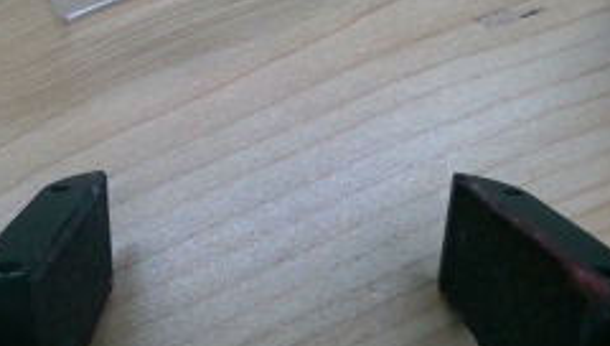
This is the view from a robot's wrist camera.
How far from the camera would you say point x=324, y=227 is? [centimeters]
About 16.8 cm from the camera.
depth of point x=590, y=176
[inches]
It's roughly 7.5 in from the lens.
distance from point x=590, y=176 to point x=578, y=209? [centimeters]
They're about 1.3 cm apart.
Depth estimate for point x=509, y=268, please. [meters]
The depth is 0.100 m.
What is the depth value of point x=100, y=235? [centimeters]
Approximately 12.3 cm.
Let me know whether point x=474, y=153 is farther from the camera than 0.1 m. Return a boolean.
True
